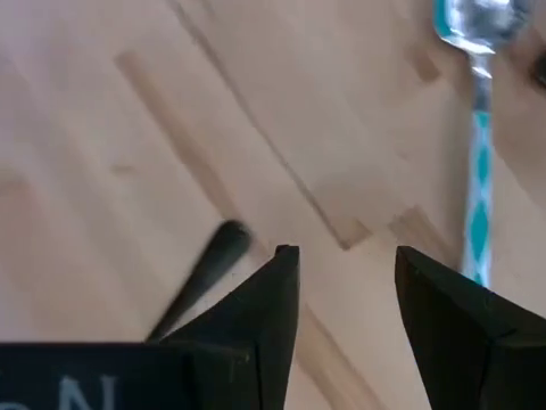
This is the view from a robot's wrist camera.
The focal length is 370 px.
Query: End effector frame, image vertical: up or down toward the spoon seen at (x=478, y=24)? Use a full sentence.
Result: Going by the hand-eye camera, the hand must shift toward the spoon seen at (x=478, y=24) up.
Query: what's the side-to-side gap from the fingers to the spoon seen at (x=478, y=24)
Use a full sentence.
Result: The lateral move that lines the hand up with the spoon seen at (x=478, y=24) is 5.7 centimeters right.
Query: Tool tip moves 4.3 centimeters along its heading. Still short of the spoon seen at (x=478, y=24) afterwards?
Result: yes
